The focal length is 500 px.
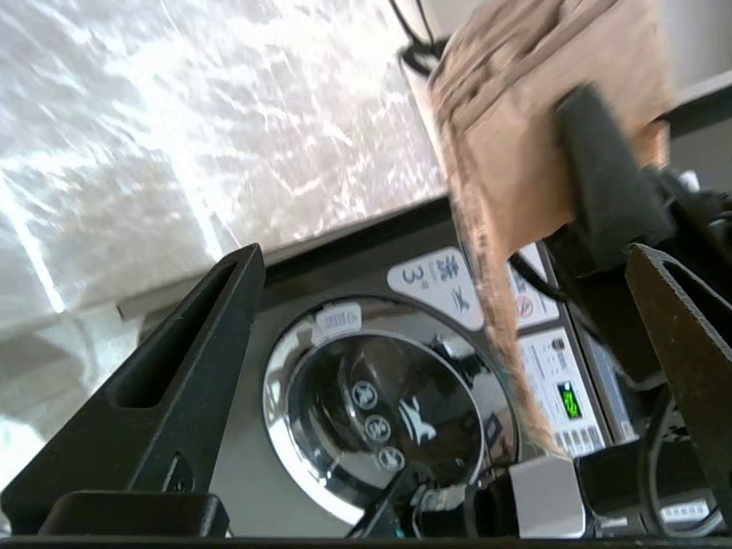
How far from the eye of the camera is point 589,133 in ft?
0.590

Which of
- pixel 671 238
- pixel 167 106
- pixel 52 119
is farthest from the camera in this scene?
pixel 167 106

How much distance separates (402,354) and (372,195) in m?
0.325

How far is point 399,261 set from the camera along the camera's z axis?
2.877ft

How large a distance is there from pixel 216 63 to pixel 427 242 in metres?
0.470

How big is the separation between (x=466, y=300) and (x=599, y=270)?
1.993 ft

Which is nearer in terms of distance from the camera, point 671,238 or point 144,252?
point 671,238

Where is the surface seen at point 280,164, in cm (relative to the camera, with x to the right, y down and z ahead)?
(-8.2, -10.7, 49.2)

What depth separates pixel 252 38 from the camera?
1.753 feet

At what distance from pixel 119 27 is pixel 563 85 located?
1.114 ft

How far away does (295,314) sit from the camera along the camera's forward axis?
989mm

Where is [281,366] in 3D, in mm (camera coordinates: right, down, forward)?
(-163, 180, 991)

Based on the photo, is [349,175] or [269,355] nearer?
[349,175]

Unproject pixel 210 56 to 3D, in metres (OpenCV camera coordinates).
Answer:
(-0.139, -0.196, 0.461)

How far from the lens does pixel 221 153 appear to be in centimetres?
42.3

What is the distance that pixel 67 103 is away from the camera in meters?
0.317

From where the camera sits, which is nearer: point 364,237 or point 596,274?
point 596,274

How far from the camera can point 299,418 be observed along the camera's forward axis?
94.8 cm

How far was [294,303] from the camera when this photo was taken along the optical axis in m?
0.991

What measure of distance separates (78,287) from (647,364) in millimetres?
279

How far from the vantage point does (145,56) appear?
391 millimetres

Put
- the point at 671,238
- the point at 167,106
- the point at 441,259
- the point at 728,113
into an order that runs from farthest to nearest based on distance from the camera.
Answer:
the point at 441,259 > the point at 728,113 > the point at 167,106 > the point at 671,238

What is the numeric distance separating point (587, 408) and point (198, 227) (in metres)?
0.555
